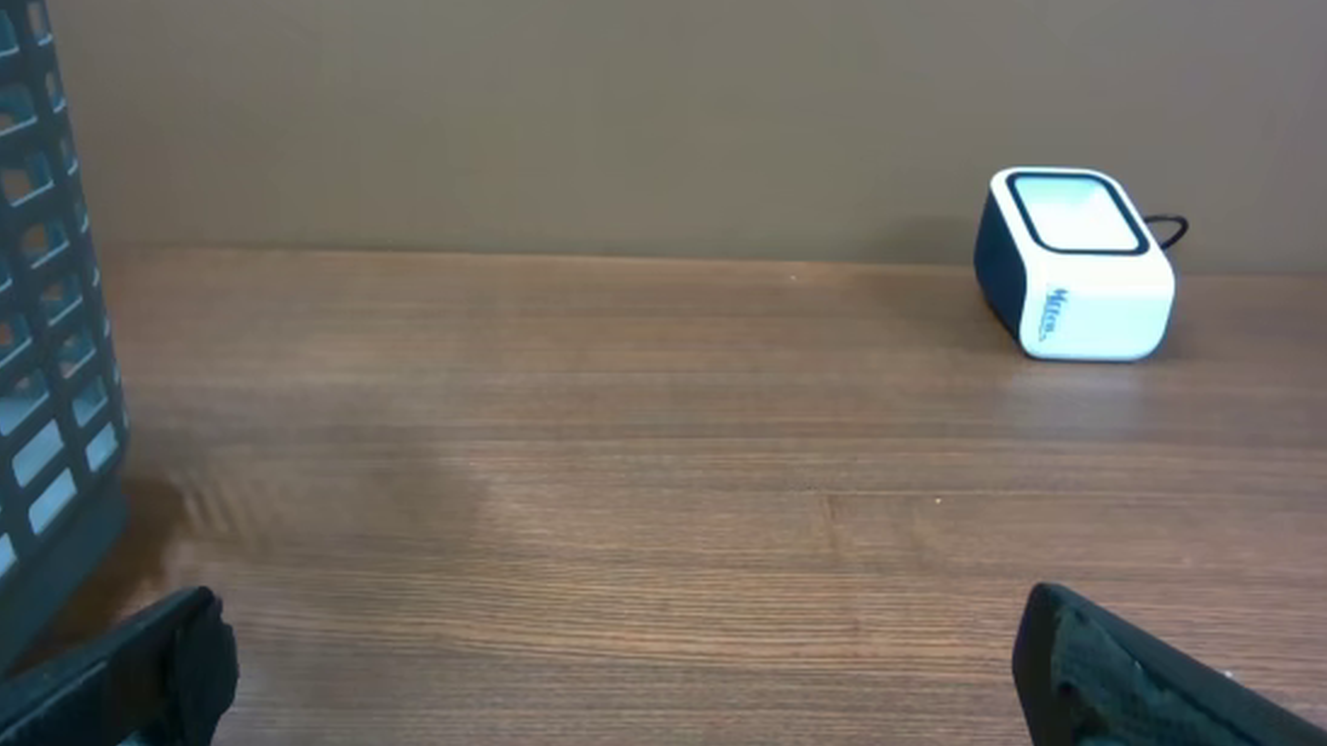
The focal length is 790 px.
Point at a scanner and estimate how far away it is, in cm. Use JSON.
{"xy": [1078, 270], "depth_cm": 46.5}
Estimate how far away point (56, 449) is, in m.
0.295
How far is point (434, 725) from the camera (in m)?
0.268
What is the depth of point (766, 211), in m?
0.620
